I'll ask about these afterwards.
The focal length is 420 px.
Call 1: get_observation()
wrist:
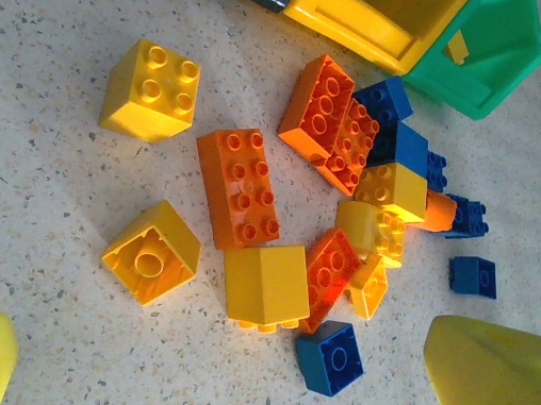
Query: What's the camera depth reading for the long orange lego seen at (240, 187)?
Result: 223mm
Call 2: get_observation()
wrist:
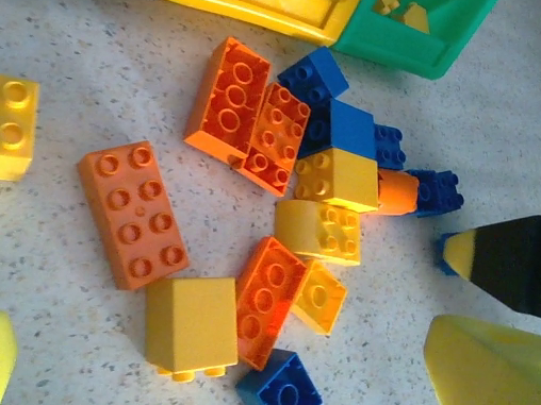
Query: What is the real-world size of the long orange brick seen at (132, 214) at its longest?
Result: 62mm
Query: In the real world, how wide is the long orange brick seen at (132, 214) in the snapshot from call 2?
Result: 34mm
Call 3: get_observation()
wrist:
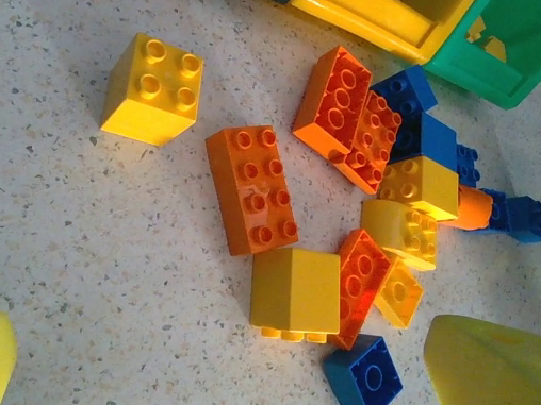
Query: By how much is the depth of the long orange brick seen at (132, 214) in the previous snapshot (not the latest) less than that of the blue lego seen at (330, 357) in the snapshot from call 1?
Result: 51mm
